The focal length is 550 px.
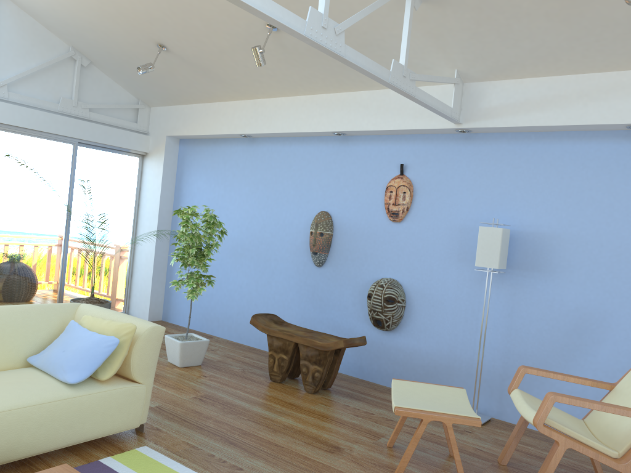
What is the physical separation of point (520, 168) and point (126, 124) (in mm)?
4437

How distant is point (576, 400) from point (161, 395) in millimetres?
2705

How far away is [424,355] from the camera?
179 inches

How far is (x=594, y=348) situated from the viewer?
3.80 m

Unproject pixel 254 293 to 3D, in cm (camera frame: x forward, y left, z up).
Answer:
(573, 64, -60)

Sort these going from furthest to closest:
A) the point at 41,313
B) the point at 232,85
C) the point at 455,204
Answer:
the point at 232,85 > the point at 455,204 > the point at 41,313

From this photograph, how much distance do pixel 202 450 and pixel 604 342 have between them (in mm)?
2759

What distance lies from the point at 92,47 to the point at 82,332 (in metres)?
3.65

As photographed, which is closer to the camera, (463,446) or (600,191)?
(463,446)

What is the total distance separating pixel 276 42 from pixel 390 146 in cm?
132

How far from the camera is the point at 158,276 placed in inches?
256

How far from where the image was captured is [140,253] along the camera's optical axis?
21.7 feet

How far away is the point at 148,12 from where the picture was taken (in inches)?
186

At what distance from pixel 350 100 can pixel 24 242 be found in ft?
11.8

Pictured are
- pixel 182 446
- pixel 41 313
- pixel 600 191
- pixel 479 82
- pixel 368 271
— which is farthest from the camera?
pixel 368 271

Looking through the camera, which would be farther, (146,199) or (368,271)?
(146,199)

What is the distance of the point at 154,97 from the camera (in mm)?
6313

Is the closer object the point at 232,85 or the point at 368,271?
the point at 368,271

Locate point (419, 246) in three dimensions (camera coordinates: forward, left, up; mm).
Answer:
(4630, -885, -81)

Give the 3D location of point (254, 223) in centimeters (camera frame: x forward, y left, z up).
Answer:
(577, 64, 14)

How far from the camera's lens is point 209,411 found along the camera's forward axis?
3.70 metres

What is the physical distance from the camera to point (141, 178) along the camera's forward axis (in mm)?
6658

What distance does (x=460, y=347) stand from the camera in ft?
14.4
